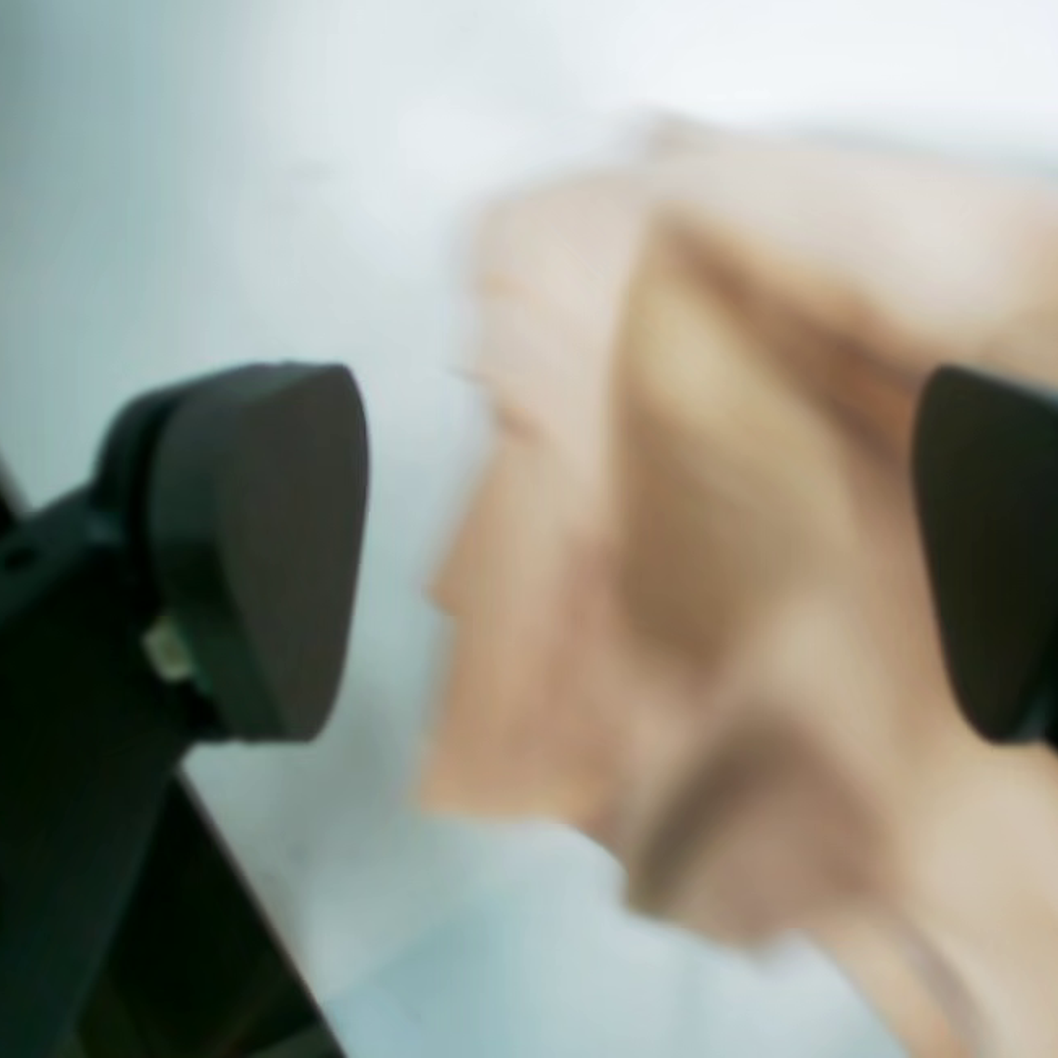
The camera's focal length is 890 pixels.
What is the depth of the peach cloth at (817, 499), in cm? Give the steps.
Actual size ≈ 20.2 cm
Opposite edges: (813, 937), (822, 147)
Size in pixels = √((822 - 813)² + (937 - 147)²) = 790 px
Distance = focal length · actual size / size in pixels = 890 · 20.2 / 790 = 22.8 cm
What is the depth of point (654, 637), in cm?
24.4
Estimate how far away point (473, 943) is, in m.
0.25
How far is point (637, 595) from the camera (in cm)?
24.8
